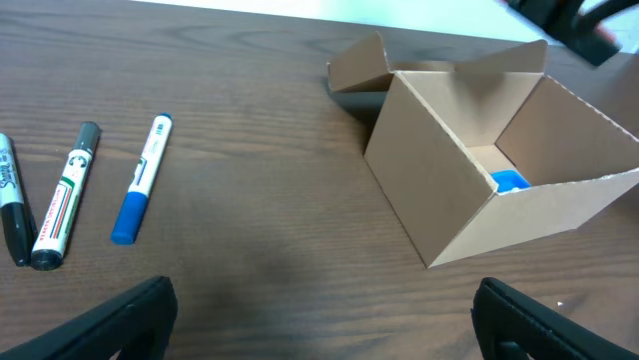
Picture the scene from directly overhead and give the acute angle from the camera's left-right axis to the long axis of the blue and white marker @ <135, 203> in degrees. 85
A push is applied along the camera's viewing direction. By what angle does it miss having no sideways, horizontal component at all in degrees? 44
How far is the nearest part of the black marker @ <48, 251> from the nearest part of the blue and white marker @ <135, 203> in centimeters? 2.4
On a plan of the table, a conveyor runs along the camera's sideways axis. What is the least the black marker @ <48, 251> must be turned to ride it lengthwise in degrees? 77
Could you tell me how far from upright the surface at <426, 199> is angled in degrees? 1
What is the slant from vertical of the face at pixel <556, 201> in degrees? 2
